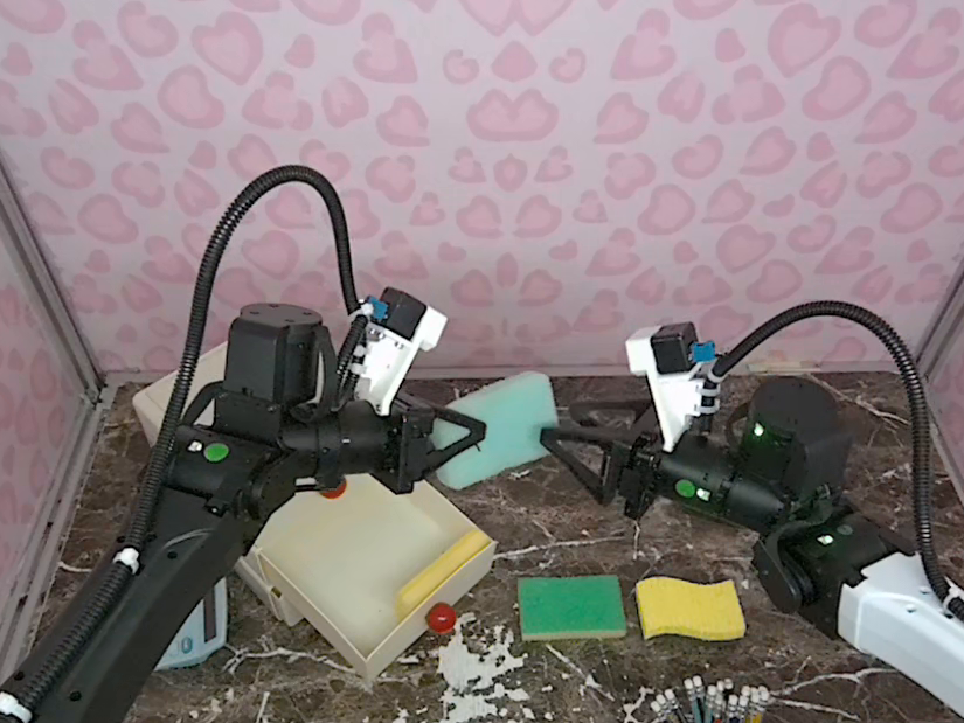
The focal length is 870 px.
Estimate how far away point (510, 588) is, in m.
1.01
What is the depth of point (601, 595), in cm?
99.1
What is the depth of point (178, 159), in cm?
102.0
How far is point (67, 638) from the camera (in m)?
0.47
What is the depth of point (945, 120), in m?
0.99
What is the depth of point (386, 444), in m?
0.66
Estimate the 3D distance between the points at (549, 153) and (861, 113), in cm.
35.1
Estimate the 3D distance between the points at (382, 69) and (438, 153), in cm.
11.7
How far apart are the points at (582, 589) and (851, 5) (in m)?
0.68
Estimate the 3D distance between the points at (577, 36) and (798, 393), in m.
0.52
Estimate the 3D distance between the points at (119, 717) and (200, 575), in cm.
9.0
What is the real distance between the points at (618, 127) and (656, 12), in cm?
12.9
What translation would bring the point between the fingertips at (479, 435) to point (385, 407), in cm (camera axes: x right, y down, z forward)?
-7.3, -2.0, -7.7
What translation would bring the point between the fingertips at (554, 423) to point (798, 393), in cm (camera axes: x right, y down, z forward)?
15.9, -1.8, -12.7
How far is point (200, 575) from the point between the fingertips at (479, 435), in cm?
28.6
